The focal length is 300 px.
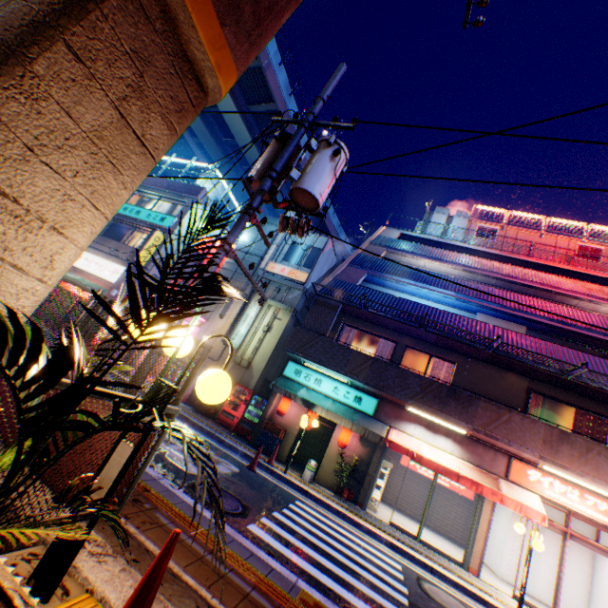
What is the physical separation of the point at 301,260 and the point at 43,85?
17.0m

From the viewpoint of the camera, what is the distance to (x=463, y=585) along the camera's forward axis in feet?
27.7

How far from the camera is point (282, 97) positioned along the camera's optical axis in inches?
1080

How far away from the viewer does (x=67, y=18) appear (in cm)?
225

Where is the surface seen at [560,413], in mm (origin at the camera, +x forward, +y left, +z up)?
(11961, -10073, -4317)

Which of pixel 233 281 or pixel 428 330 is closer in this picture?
pixel 428 330

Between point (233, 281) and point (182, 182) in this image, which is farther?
point (182, 182)

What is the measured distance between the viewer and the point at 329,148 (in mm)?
6914

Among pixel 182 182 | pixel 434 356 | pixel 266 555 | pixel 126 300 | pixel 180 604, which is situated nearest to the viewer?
pixel 126 300

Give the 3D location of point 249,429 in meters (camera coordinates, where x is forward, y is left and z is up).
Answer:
(14.36, 2.58, -5.95)

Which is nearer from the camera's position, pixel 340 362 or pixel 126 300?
pixel 126 300

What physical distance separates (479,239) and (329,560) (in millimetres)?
22042

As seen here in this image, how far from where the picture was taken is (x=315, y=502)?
10.1 meters

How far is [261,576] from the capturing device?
3959 mm

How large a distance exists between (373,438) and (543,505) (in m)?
8.11

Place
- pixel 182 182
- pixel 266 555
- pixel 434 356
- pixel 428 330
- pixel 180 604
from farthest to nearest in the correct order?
pixel 182 182 > pixel 434 356 > pixel 428 330 > pixel 266 555 > pixel 180 604

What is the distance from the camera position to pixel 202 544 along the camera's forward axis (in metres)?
3.99

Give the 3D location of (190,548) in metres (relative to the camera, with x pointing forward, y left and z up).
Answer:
(3.78, 1.41, -3.04)

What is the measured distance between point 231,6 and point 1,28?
2.20m

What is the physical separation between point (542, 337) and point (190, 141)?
43.0 meters

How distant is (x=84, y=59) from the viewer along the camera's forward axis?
2400 millimetres

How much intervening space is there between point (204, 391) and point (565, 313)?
1764cm

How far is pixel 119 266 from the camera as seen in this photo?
20.2 metres
